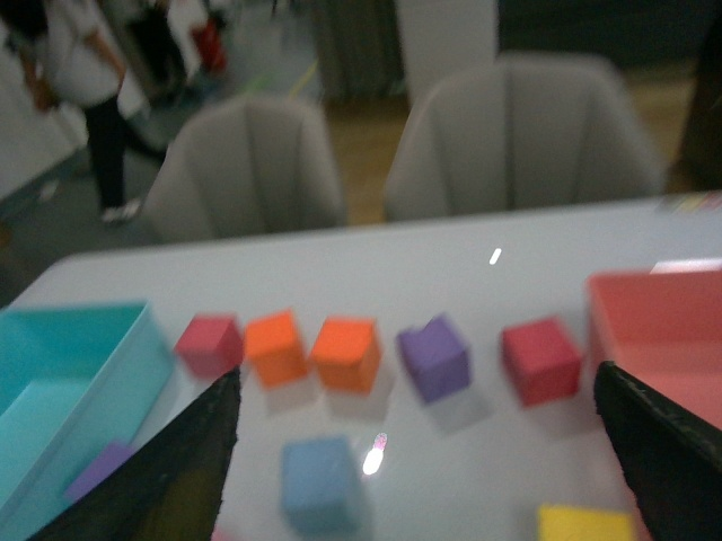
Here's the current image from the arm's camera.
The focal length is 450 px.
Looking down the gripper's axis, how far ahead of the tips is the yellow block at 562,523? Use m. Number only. 0.104
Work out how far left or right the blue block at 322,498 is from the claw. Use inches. left by 1.6
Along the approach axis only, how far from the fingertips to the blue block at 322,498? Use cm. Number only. 14.7
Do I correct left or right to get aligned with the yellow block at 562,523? right
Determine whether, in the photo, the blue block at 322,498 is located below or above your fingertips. below
